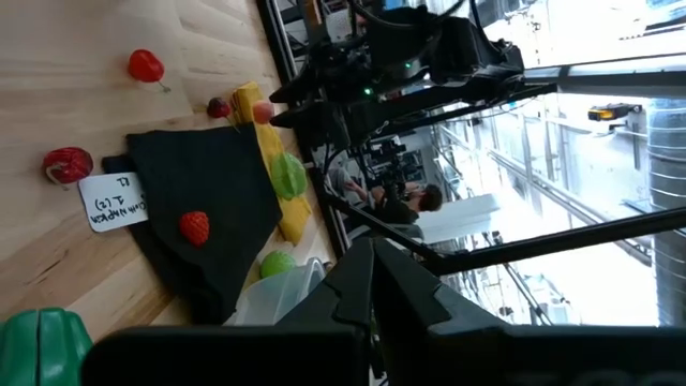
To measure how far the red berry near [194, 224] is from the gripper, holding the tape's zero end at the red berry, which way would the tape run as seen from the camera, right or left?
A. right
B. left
A.
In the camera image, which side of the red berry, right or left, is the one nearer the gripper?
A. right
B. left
A.
